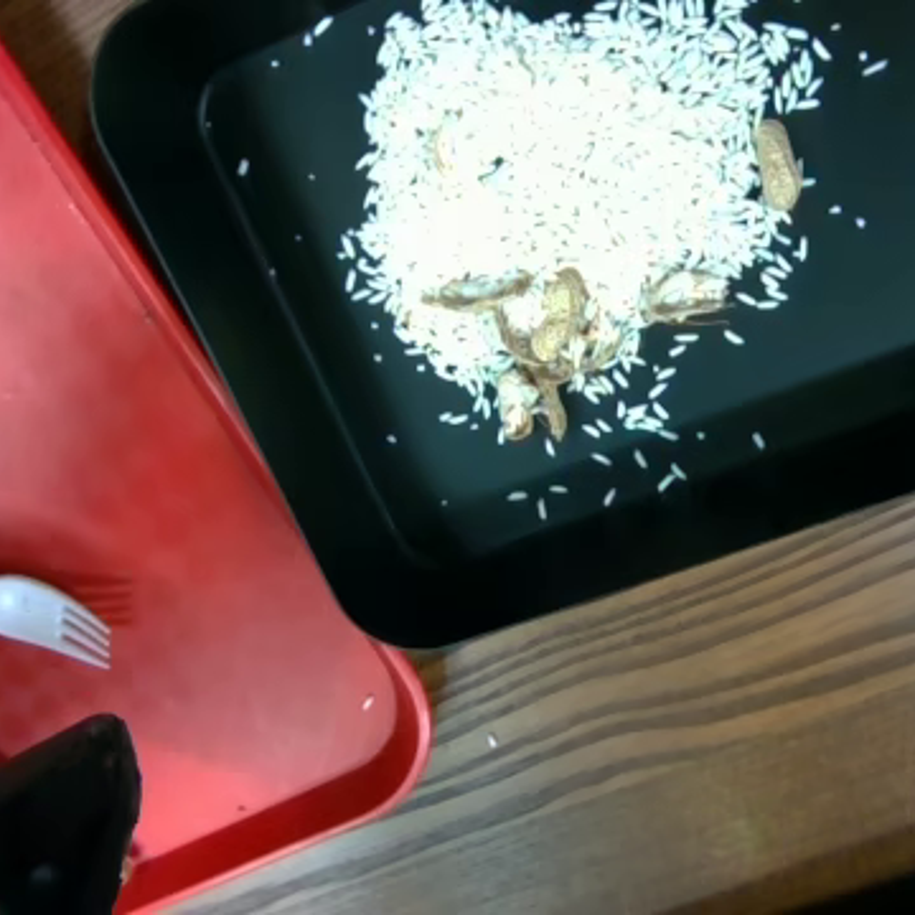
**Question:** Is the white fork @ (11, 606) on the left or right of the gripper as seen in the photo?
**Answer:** Left.

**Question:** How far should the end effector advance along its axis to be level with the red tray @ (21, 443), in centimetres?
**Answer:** 17.9cm.

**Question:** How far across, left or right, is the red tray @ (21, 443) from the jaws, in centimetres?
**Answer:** Left: 17.3cm.

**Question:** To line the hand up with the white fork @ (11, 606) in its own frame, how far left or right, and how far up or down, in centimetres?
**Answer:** Left: 18.4cm; down: 9.7cm.

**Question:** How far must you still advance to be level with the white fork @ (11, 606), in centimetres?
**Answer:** 16.7cm.

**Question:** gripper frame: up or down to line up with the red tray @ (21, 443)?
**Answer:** Down.

